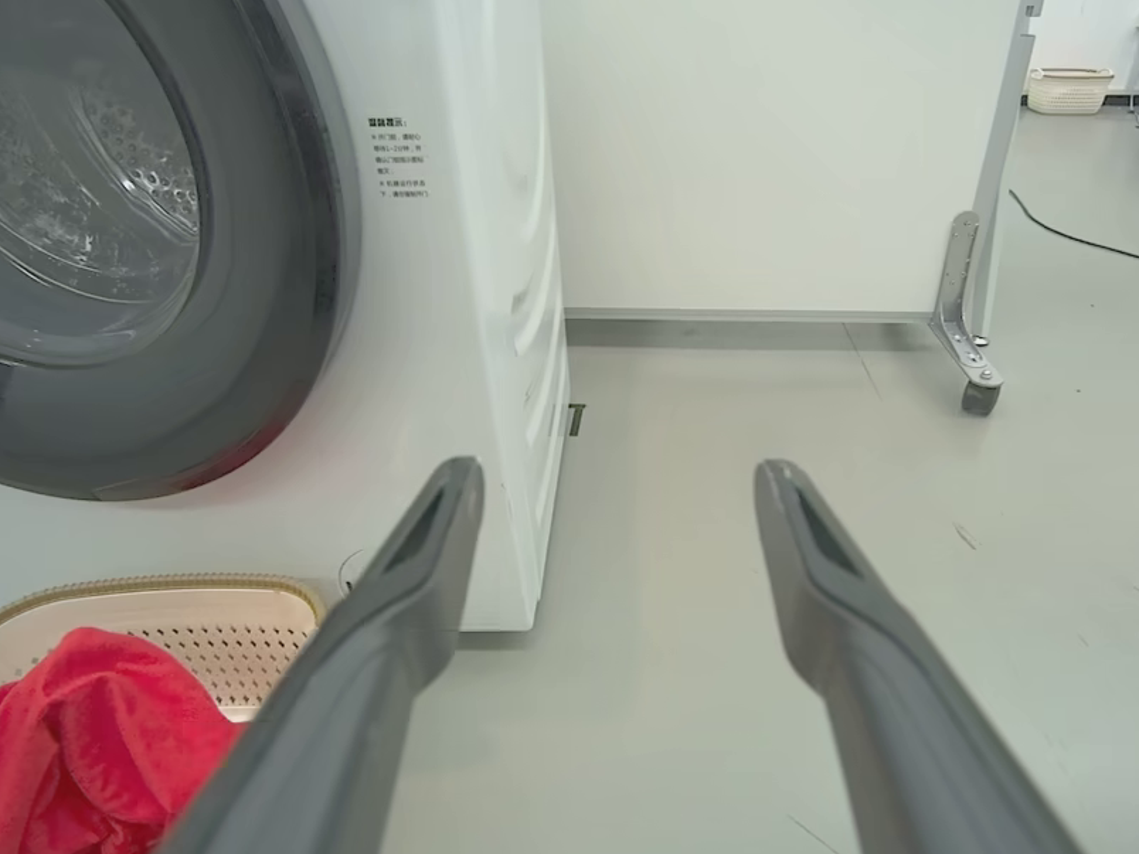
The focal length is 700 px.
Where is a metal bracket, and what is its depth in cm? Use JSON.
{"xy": [965, 230], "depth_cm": 94.6}
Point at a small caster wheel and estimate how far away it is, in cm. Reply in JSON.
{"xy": [978, 397], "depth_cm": 91.9}
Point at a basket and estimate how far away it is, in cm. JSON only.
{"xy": [234, 623], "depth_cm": 54.4}
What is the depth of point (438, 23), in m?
0.358
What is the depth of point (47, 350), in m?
0.488
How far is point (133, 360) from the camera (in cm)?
46.3
